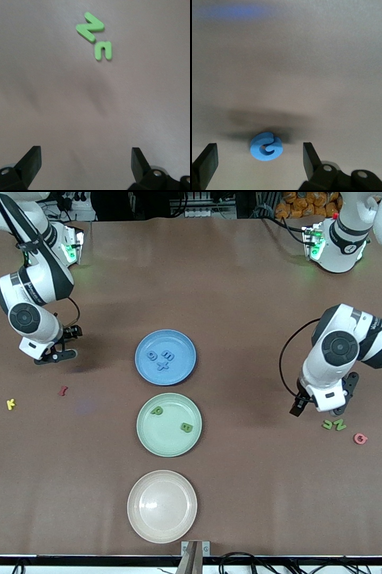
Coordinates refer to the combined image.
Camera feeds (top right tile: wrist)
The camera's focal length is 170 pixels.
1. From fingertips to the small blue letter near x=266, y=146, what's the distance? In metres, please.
Approximately 0.006 metres.
